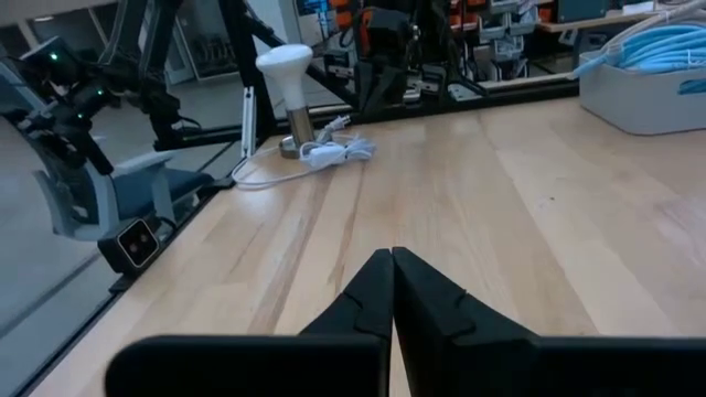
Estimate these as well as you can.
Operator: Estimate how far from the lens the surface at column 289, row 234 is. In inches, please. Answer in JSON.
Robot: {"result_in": 16.1}
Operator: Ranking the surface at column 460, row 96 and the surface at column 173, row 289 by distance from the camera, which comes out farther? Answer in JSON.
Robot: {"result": "surface at column 460, row 96"}
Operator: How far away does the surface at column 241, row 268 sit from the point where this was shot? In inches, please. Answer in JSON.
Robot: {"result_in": 14.3}
